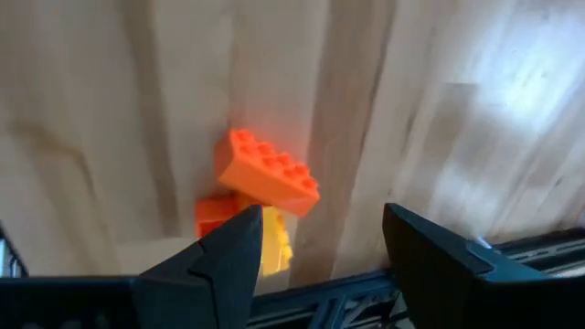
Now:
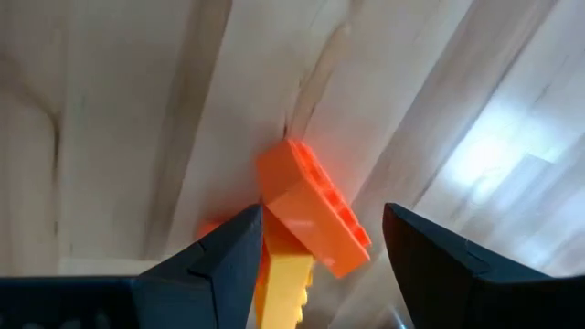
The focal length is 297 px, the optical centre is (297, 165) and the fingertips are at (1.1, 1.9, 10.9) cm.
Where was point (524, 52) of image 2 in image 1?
[393, 27]
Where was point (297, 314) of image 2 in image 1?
[284, 252]
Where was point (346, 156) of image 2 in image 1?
[284, 128]
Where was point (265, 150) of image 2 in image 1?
[217, 141]
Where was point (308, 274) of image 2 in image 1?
[277, 220]
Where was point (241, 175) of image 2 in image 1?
[211, 162]
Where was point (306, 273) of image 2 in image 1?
[275, 220]
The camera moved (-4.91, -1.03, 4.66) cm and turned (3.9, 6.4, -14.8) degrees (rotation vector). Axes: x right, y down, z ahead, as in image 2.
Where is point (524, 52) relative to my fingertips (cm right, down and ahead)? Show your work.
Match in image 1: (393, 27)
Lens distortion: small
Without the rotation = (393, 27) rotated by (-3.9, -6.4, 14.8) degrees = (383, 78)
Shift in x = 383 − 524 = -141 px
Pixels from centre = 383 − 297 = 86 px
Depth = (focal length × move right − pixels from centre × move ahead) / shift = (297 × (-4.91) − 86 × 4.66) / (-141) = (-1458.27 − 400.76) / (-141) = -1859.03 / (-141) = 13.2 cm
Right of the camera = (x − centre x) × depth / focal length = (524 − 297) × 13.2 / 297 = 10.1 cm
Down from the camera = (y − centre y) × depth / focal length = (52 − 165) × 13.2 / 297 = -5.0 cm
From the fingertips = (right, down, depth) − fingertips = (10.1, -5.0, 13.2) − (1.1, 1.9, 10.9) = (9.0, -6.9, 2.3) cm
Would closing now pinch that exact spot? no
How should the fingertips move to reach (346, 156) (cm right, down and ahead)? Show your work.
Match in image 1: (284, 128)
Lens distortion: small
Without the rotation = (284, 128) rotated by (-3.9, -6.4, 14.8) degrees = (258, 142)
Shift in x = 258 − 346 = -88 px
Pixels from centre = 258 − 297 = -39 px
Depth = (focal length × move right − pixels from centre × move ahead) / shift = (297 × (-4.91) − (-39) × 4.66) / (-88) = (-1458.27 − (-181.74)) / (-88) = -1276.53 / (-88) = 14.5 cm
Right of the camera = (x − centre x) × depth / focal length = (346 − 297) × 14.5 / 297 = 2.4 cm
Down from the camera = (y − centre y) × depth / focal length = (156 − 165) × 14.5 / 297 = -0.4 cm
From the fingertips = (right, down, depth) − fingertips = (2.4, -0.4, 14.5) − (1.1, 1.9, 10.9) = (1.3, -2.3, 3.6) cm
Would closing now pinch that exact spot? no
